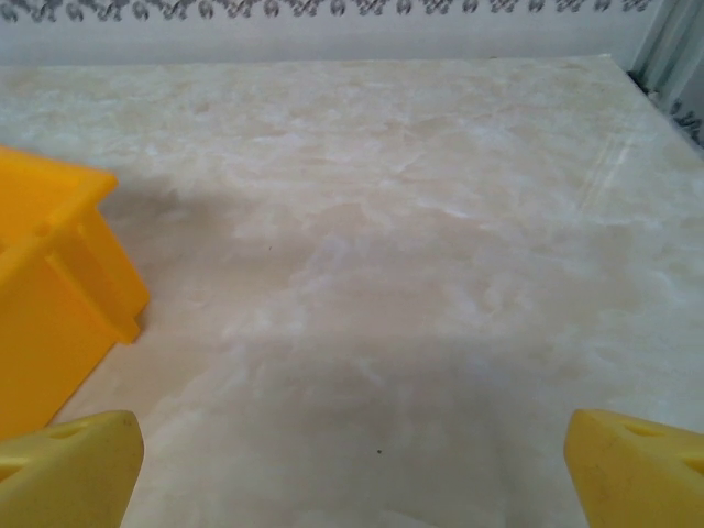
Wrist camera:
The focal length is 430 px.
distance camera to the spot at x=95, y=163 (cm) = 30.8
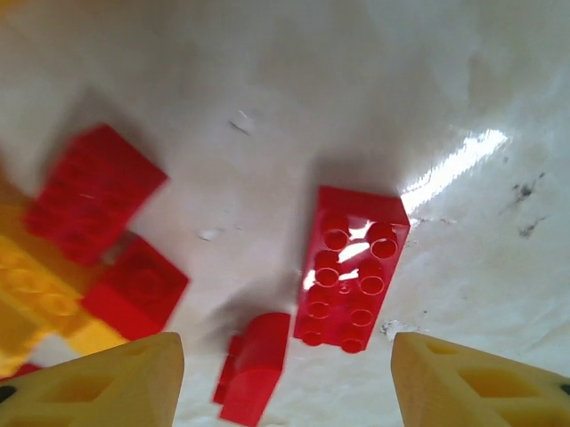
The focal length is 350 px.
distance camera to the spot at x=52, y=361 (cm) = 21.2
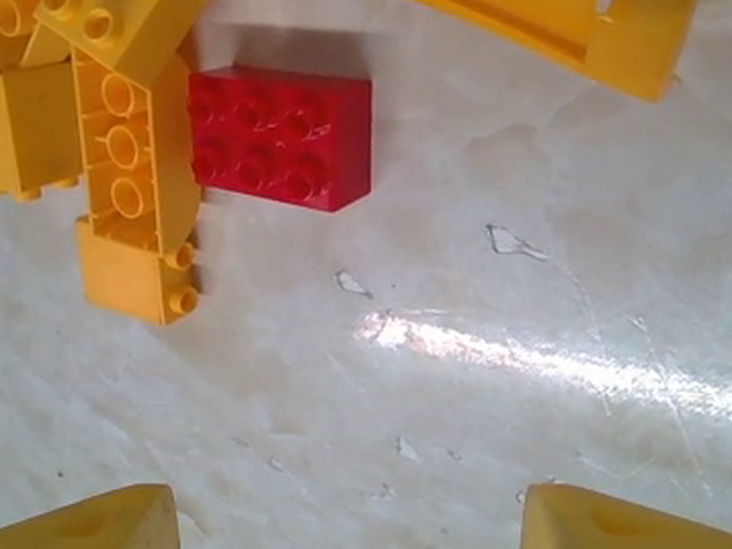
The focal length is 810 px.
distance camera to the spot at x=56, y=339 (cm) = 32.7
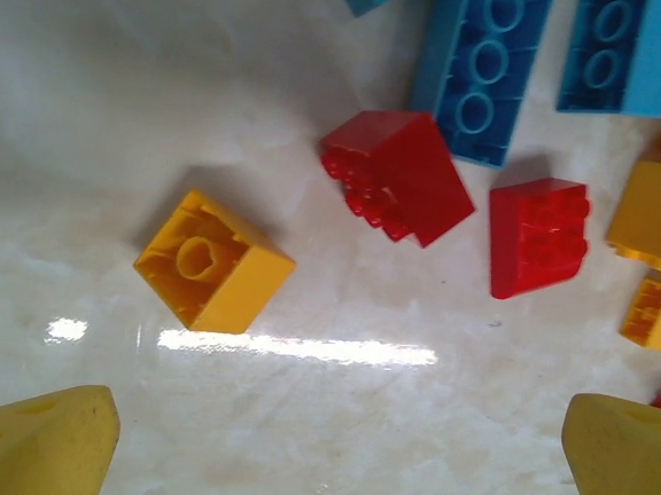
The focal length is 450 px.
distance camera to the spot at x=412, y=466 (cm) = 21.3
